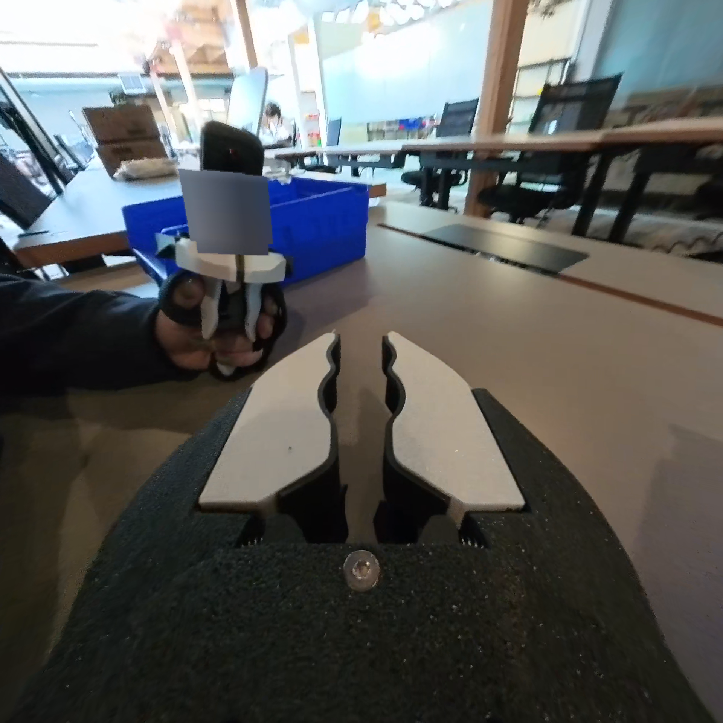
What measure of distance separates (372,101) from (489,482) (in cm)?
631.1

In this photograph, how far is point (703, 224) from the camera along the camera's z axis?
2.56 meters

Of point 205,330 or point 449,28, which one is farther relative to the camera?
point 449,28

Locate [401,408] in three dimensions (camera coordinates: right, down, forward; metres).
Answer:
(0.011, 0.013, 0.085)

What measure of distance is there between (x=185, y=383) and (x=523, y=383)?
0.29 meters

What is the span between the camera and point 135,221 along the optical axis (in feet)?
1.41

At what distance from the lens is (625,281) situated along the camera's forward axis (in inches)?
14.49

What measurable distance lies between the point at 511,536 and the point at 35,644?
20.9 cm

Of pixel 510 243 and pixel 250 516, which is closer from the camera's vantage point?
pixel 250 516

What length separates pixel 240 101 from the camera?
1.01m

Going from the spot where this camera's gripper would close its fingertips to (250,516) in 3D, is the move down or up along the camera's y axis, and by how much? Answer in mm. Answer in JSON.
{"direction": "down", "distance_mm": 42}

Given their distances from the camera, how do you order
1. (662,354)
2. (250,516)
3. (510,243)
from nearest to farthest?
(250,516) → (662,354) → (510,243)

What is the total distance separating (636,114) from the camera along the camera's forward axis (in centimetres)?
266.7

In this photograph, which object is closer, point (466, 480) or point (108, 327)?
point (466, 480)

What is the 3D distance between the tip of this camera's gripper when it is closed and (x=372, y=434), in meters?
0.09

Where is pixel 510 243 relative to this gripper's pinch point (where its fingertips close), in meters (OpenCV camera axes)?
(0.244, -0.184, 0.356)

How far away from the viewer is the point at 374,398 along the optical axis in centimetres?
24.0

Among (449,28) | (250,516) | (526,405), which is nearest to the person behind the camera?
(250,516)

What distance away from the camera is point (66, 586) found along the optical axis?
151 millimetres

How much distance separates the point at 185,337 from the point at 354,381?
0.14 metres

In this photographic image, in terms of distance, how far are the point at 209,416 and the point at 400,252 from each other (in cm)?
39.0

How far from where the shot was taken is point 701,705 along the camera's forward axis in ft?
0.13

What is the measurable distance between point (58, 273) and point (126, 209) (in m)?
0.25

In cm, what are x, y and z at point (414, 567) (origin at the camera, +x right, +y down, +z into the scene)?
(0.9, 3.3, 4.9)

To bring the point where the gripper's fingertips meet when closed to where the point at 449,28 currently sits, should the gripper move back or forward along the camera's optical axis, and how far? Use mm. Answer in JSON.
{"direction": "forward", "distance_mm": 3473}

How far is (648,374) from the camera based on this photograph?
9.46 inches

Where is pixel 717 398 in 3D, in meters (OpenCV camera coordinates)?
(0.255, 0.027, 0.217)
